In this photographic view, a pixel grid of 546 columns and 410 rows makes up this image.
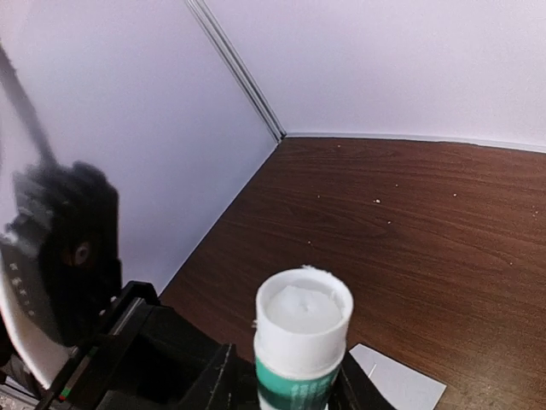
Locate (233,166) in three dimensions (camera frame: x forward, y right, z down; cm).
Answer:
(78.0, -11.8, -9.8)

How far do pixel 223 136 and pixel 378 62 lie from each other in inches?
17.01

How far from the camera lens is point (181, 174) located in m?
0.67

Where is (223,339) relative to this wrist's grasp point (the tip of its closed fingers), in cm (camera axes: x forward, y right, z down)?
(35.7, -9.1, 17.7)

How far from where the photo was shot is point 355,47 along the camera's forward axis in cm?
49.9

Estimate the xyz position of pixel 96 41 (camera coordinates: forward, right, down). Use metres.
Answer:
(0.465, -0.383, -0.343)

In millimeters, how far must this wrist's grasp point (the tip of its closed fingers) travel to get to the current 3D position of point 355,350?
298

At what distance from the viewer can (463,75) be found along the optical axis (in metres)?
0.40

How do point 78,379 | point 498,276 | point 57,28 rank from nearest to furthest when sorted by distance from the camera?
1. point 78,379
2. point 498,276
3. point 57,28

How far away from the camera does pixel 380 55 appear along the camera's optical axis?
18.83 inches

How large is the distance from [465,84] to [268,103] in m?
0.53

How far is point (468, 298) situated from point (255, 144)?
67.4 centimetres

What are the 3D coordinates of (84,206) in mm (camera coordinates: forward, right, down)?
(63, -50, 1)

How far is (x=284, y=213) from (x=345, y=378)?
0.53 metres

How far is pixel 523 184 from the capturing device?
1.147 feet

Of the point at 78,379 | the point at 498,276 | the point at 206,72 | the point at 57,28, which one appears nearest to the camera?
the point at 78,379

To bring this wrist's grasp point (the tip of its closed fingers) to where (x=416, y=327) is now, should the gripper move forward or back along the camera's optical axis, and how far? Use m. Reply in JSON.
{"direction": "forward", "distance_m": 0.225}

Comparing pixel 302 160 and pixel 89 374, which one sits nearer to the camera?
pixel 89 374

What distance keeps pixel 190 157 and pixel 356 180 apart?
39.5 centimetres

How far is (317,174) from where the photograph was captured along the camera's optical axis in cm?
62.7

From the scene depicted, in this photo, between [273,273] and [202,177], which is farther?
[202,177]

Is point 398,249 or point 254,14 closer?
point 398,249

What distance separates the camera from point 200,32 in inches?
25.18

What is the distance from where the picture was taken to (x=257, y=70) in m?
0.71

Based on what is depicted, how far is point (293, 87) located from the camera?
68.7 centimetres

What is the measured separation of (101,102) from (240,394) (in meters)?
0.61

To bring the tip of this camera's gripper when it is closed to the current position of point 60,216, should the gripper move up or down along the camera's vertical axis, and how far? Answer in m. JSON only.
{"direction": "up", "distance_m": 0.051}
